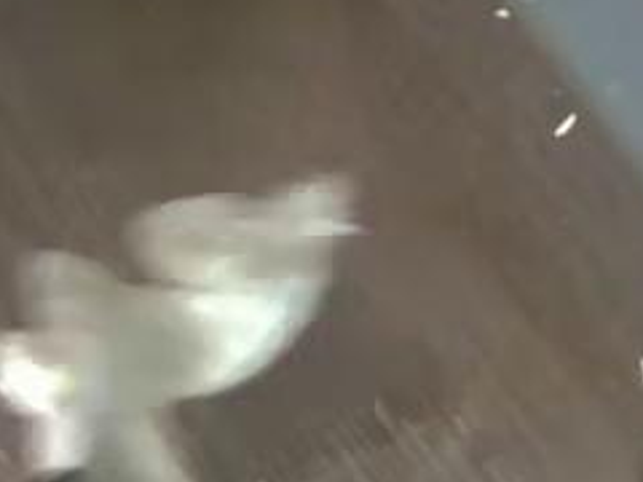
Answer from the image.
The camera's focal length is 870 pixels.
### what is distance between the crumpled white napkin seen at (175, 325) and the spot at (12, 204)
Report lengths in cm.
4.6 cm.

### what is distance between the spot at (44, 338) and the spot at (612, 210)
Report lengths in cm.
13.8 cm.

### what is distance between the spot at (159, 405) and the spot at (320, 234)
Report lengths in cm.
5.3 cm.

### what is distance between the spot at (22, 236) and the spot at (36, 28)
Report lengths in cm.
4.9 cm.

